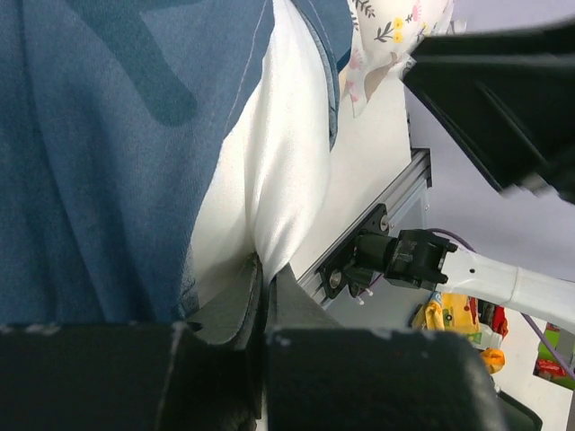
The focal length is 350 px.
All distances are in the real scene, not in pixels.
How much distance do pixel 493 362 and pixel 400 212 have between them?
1.832 m

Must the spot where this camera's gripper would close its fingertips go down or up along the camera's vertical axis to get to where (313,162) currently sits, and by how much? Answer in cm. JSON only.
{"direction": "up", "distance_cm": 4.1}

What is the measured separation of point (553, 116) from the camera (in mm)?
157

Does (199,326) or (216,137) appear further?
(216,137)

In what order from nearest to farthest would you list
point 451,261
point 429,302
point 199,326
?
point 199,326 → point 451,261 → point 429,302

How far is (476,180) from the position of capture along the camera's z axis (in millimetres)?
718

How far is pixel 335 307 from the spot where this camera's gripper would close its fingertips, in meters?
0.448

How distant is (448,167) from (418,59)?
2.076 ft

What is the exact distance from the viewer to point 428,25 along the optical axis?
461 millimetres

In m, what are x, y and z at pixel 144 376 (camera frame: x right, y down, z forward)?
(-0.012, 0.014, 0.031)

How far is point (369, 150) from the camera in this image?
0.579 meters

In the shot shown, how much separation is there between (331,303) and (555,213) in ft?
1.531

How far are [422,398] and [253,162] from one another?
11.1 cm

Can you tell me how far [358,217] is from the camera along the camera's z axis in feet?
1.928

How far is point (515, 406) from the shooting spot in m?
1.921

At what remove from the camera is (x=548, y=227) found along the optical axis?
67.7 cm

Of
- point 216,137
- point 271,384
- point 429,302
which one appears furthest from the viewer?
point 429,302

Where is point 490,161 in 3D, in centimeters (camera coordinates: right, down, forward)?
(10.5, -3.0, 17.8)

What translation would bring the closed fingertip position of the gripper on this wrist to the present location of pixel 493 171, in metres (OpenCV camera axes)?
(0.112, -0.042, 0.030)

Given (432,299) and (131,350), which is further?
(432,299)

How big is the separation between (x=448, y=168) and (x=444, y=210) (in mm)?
106

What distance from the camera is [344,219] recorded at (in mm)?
557

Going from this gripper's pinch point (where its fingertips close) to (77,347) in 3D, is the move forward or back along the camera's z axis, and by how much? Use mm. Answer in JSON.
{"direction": "back", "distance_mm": 117}

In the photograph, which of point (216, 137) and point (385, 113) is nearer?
point (216, 137)

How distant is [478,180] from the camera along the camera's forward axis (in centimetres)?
71.7

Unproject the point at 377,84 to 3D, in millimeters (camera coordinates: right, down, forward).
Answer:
(117, -168, 438)

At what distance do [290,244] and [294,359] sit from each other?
10.0cm
